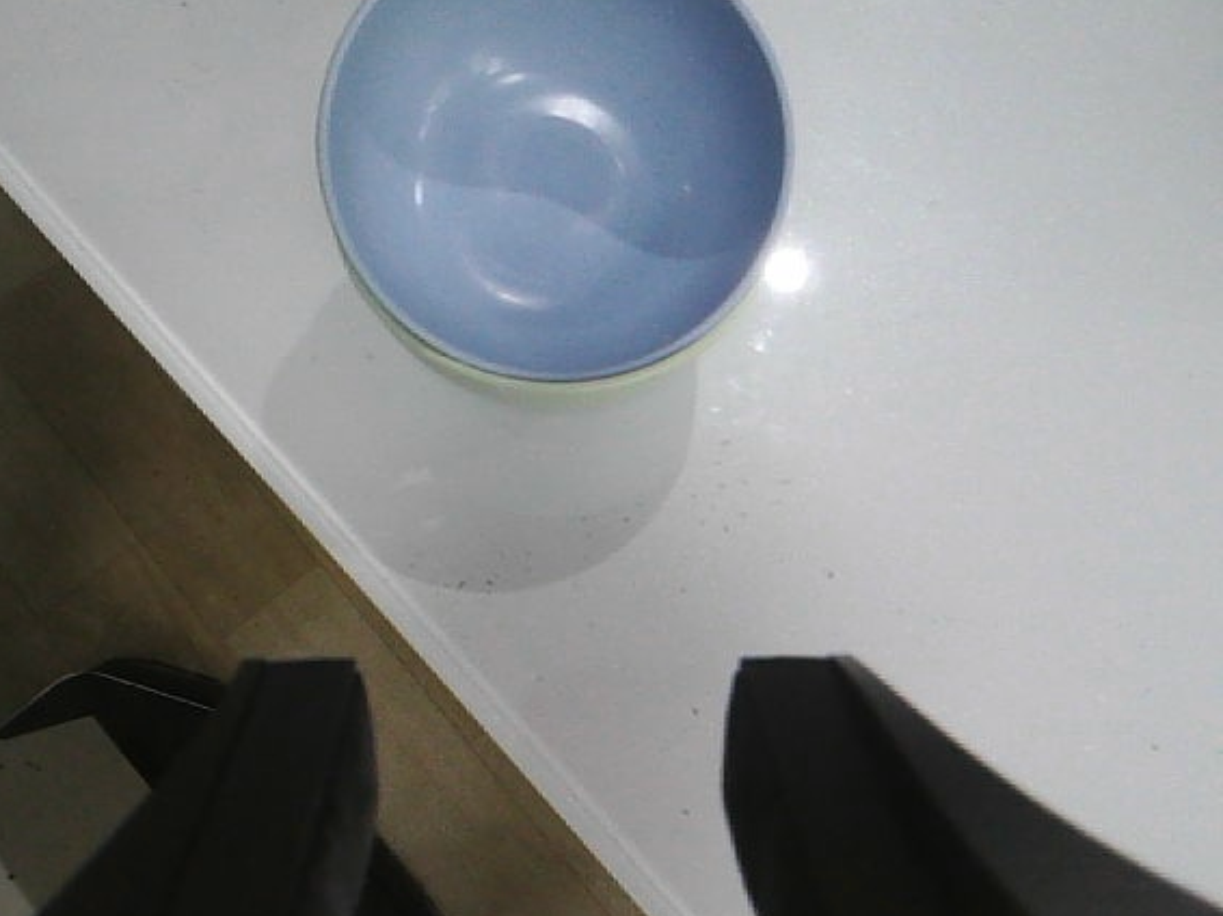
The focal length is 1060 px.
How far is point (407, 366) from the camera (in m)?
0.36
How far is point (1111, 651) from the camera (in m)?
0.33
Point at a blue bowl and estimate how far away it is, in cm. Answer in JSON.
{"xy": [554, 143], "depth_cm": 35.8}
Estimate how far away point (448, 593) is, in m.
0.34
